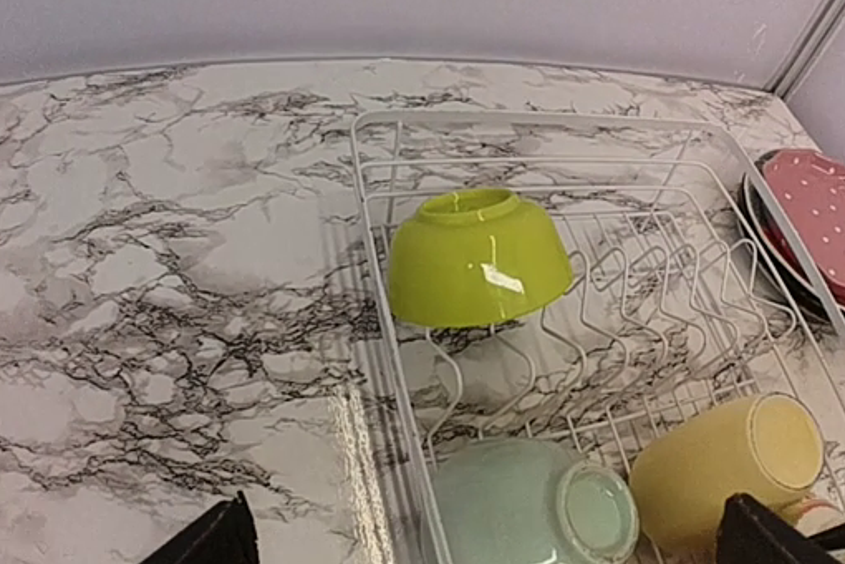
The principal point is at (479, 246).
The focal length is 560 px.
Quick one: the yellow mug relative to the gripper fingertips, in inches, axes x right, y down, z forward? -> (5.2, 1.7, 5.7)
